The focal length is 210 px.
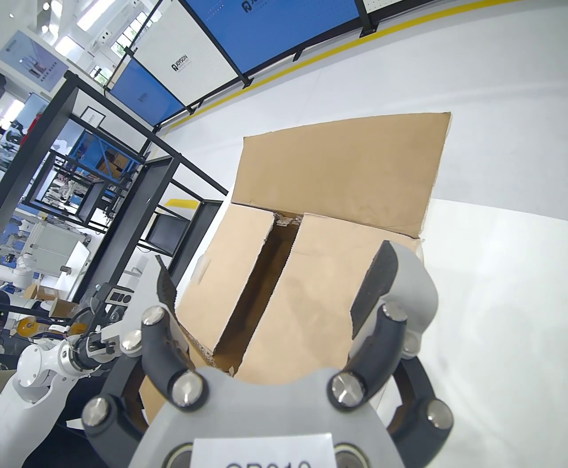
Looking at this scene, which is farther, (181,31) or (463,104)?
(181,31)

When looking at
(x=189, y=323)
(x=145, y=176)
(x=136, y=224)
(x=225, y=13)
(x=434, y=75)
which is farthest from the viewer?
(x=225, y=13)

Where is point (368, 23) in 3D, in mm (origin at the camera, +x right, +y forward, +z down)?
(733, 1586, -1697)

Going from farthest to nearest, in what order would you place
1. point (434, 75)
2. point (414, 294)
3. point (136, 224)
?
point (434, 75)
point (136, 224)
point (414, 294)

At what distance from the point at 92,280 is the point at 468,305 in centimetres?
106.1

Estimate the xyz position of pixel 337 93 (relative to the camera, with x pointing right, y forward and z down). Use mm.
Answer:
(452, 1576, -1065)

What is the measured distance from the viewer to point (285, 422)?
5.4 cm

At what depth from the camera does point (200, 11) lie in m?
1.804

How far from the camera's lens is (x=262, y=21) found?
5.831 ft

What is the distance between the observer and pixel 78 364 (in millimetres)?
346

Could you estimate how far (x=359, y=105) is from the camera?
1.402 m

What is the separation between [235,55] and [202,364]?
2.794 meters

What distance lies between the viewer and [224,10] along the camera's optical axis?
1754 millimetres

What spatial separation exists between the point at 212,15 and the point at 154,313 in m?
2.738

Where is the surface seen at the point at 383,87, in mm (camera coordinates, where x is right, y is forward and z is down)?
(697, 1347, -960)

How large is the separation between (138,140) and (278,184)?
4147 millimetres

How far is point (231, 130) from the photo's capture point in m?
2.265

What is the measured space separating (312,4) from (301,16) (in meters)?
0.128

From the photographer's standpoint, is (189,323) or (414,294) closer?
(414,294)

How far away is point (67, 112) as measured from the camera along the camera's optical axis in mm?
644

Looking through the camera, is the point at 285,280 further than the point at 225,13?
No

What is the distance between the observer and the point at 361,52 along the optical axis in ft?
5.343

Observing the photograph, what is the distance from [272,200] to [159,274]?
9.51 inches
